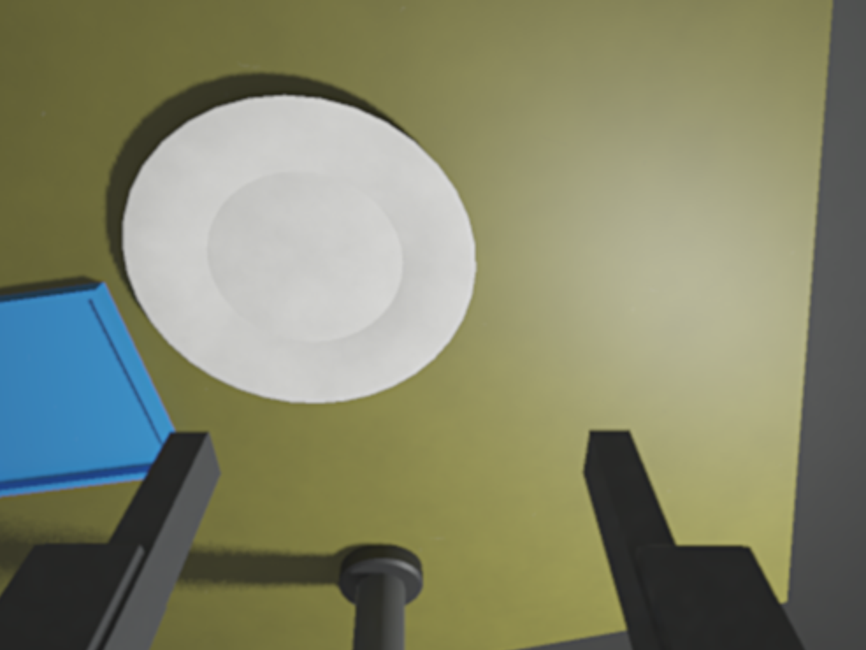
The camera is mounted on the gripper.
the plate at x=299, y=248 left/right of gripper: Left
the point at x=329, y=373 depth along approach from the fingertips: 10.6 inches
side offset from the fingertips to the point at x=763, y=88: Right 9.0 inches
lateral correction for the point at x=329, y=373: Left
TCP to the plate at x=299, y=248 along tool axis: 10.9 inches
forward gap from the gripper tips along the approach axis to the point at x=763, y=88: 11.7 inches
